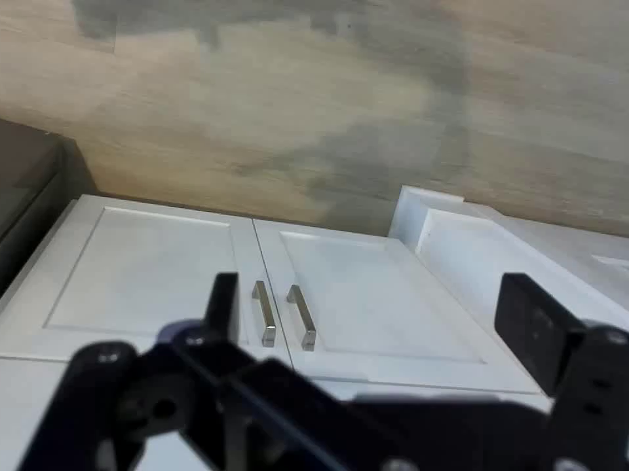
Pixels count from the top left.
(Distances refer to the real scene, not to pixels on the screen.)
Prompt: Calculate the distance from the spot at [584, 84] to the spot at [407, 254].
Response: Estimated: 0.65 metres.

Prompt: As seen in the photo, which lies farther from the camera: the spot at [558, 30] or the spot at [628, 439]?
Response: Farther: the spot at [558, 30]

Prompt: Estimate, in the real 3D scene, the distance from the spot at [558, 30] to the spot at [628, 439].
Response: Looks like 1.38 metres.

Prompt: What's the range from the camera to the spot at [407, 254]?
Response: Its depth is about 1.19 metres.

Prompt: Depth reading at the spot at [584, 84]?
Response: It's about 1.31 metres away.

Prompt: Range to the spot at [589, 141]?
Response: 1.38 metres.

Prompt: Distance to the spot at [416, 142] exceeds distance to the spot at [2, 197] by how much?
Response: My estimate is 0.55 metres.

